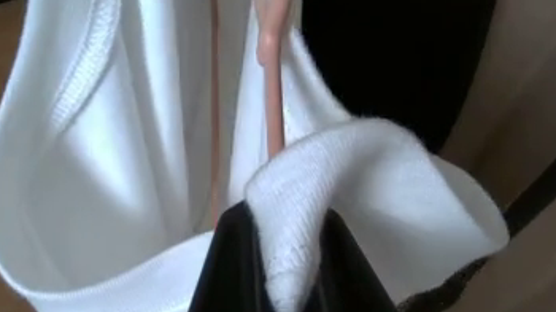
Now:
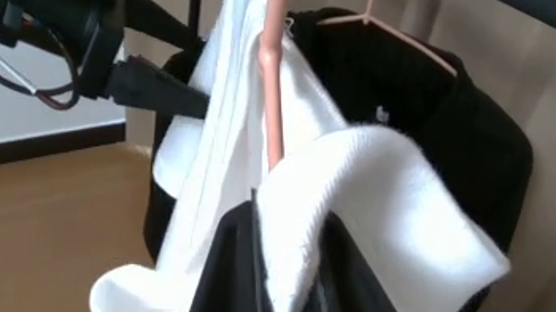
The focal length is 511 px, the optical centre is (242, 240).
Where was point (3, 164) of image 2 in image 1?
out of view
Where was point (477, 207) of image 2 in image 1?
[440, 39]
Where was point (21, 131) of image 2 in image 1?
out of view
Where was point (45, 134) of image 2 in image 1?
out of view
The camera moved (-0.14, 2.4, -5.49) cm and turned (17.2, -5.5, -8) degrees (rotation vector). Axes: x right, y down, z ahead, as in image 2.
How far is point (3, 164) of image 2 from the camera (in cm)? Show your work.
Match in image 1: out of view, so can't triangulate
Depth by eye ≈ 189.0 cm
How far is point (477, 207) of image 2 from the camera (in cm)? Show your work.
Match in image 1: (440, 39)
Lens distortion: small
Without the rotation = (440, 39) rotated by (-17.2, 5.5, 8) degrees = (500, 228)
Parallax in x = 500 - 477 = 23 px
Pixels from centre = 500 - 242 = 258 px
Depth = (focal length · move right - pixels from centre · move ahead) / parallax = (511 · (-0.14) - 258 · (-5.49)) / 23 = (-71.54 - (-1416.42)) / 23 = 1344.88 / 23 = 58.5 cm
